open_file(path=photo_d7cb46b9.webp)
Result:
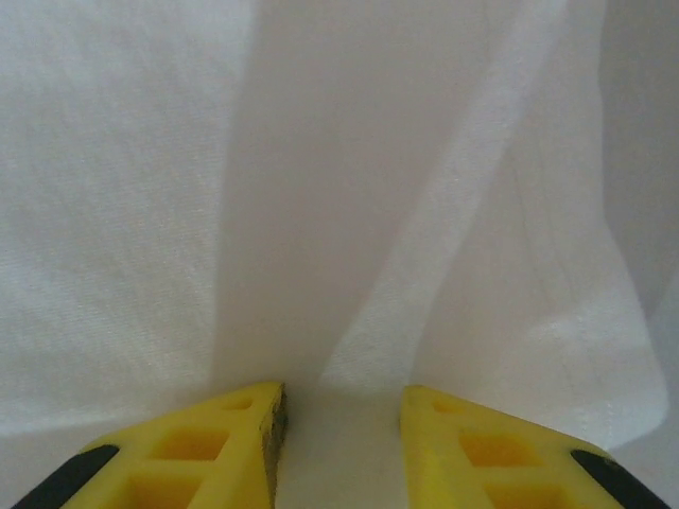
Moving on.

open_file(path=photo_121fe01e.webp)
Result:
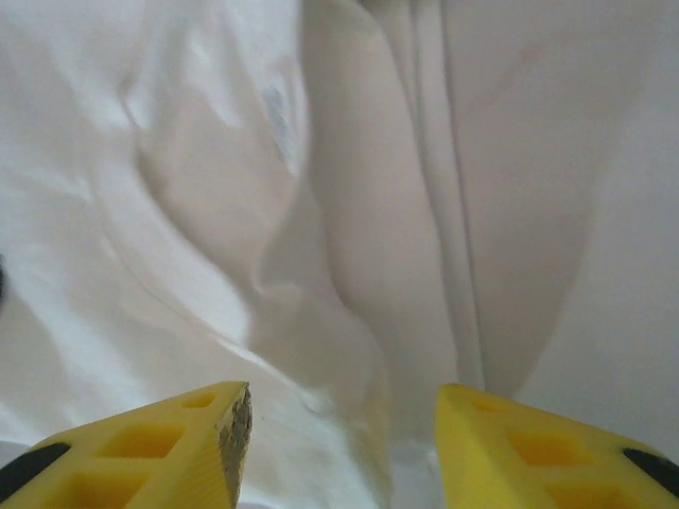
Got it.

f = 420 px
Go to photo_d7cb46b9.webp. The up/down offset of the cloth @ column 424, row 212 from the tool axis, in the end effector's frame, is 0.04 m up.
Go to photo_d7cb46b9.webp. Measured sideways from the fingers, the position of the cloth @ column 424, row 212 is 0.02 m right.
